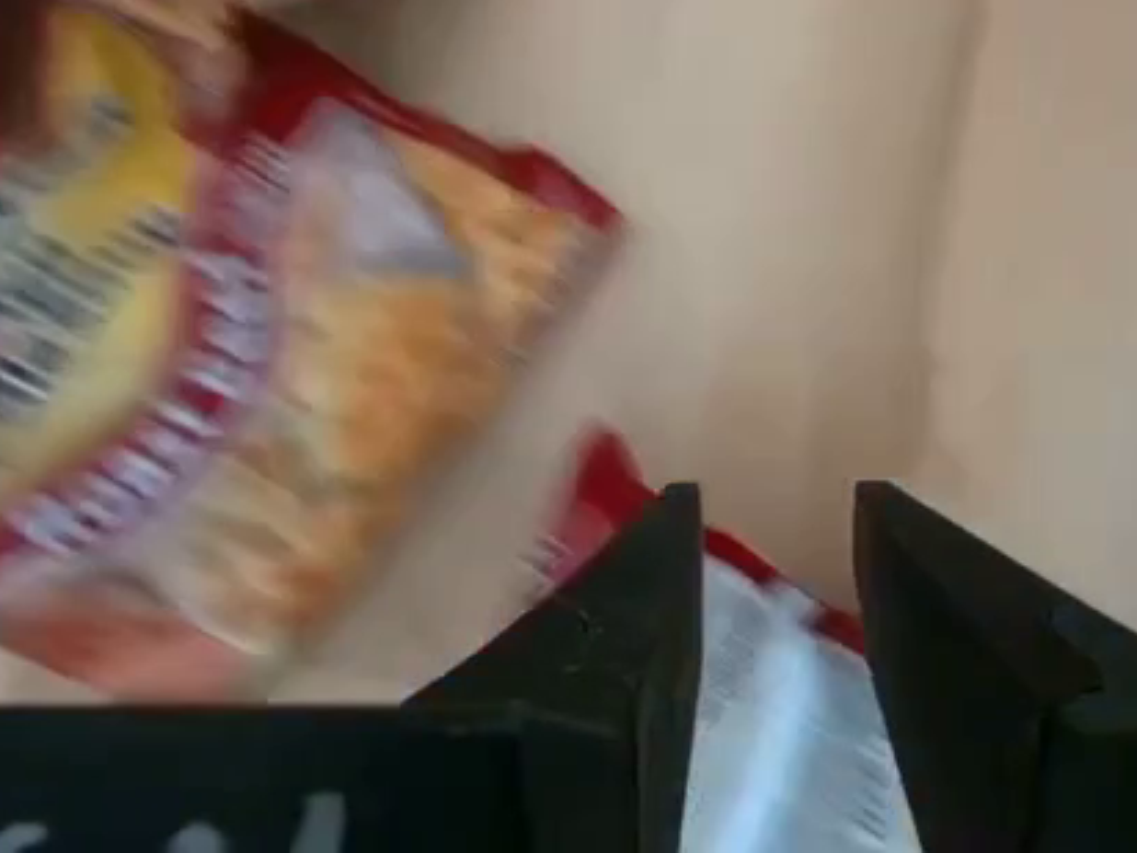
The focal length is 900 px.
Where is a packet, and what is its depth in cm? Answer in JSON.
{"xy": [258, 288], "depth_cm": 15.3}
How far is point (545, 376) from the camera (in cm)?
19.4
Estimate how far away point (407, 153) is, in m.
0.168
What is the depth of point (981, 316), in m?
0.197
